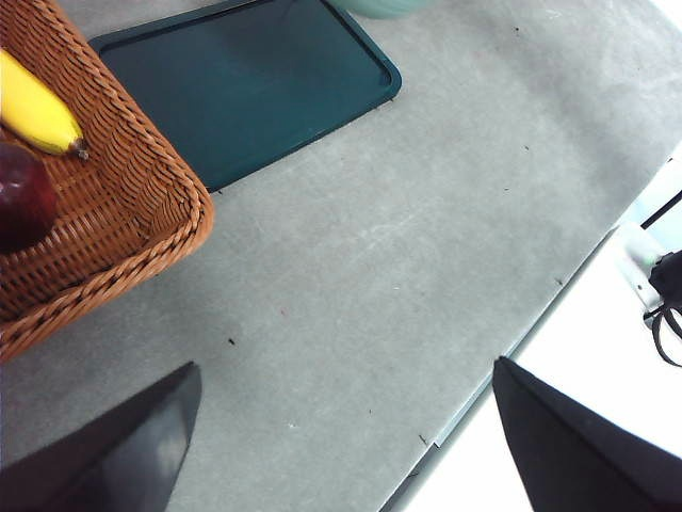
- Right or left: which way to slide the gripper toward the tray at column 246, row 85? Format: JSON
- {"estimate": "left"}
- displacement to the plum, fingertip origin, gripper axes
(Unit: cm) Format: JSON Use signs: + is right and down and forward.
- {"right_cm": -18.4, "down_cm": -0.6, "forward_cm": 16.2}
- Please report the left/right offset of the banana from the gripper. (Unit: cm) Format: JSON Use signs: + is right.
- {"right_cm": -20.0}
